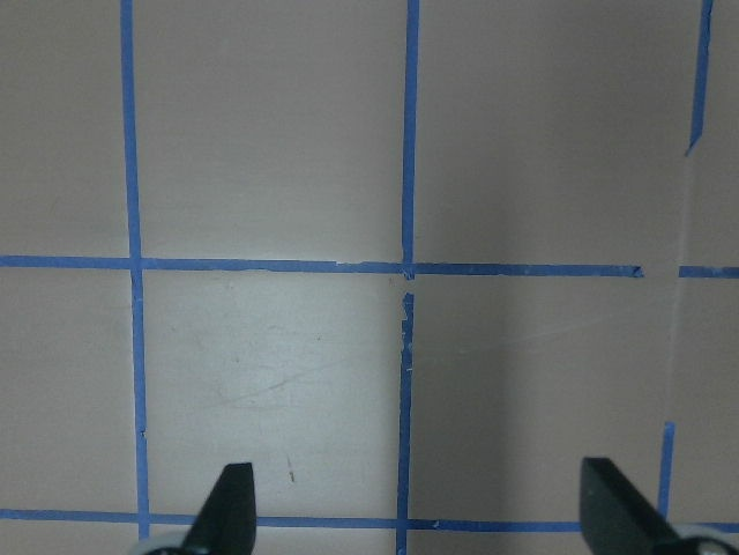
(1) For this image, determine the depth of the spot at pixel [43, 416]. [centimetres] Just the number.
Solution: 48.9
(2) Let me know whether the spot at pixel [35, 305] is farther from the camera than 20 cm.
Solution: yes
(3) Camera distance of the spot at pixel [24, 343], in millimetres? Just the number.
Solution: 481
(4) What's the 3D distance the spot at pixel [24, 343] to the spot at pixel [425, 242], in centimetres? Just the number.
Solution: 37.1
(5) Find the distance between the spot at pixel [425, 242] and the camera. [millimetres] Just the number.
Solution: 467
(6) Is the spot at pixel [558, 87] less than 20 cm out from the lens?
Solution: no
